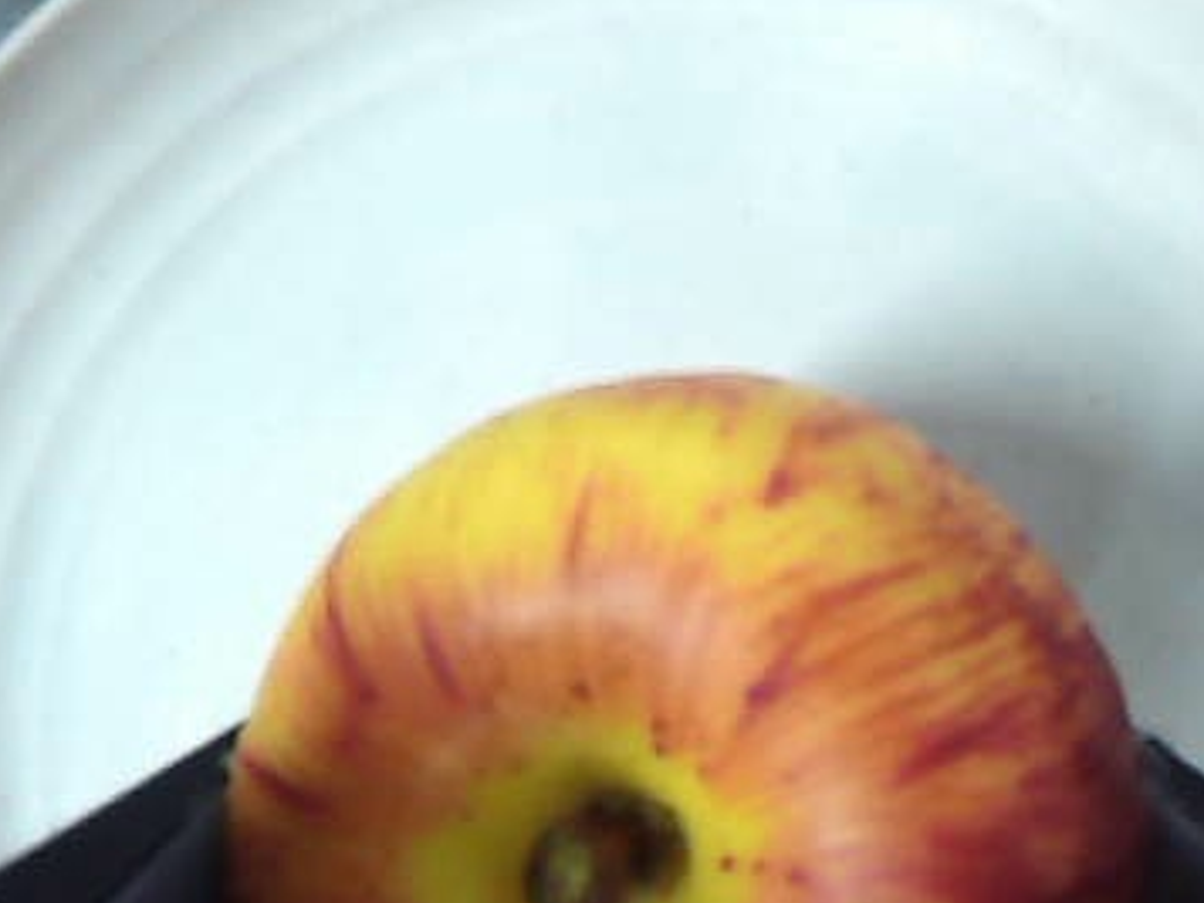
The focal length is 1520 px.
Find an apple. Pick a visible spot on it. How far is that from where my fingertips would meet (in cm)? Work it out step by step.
Where the fingertips would meet: at (709, 759), depth: about 13.4 cm
Apple: at (688, 772), depth: about 9.6 cm
Ahead = object depth - fingertip depth = 9.6 - 13.4 = -3.8 cm
Right of the fingertips: about -0.1 cm
Down from the fingertips: about -0.6 cm
Distance = sqrt(ahead^2 + right^2 + down^2) = sqrt((-3.8)^2 + (-0.1)^2 + (-0.6)^2) = 3.8 cm
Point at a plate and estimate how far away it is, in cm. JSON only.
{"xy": [853, 79], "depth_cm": 17.2}
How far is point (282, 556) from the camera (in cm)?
17.8
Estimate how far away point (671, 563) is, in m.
0.097
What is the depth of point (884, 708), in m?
0.094
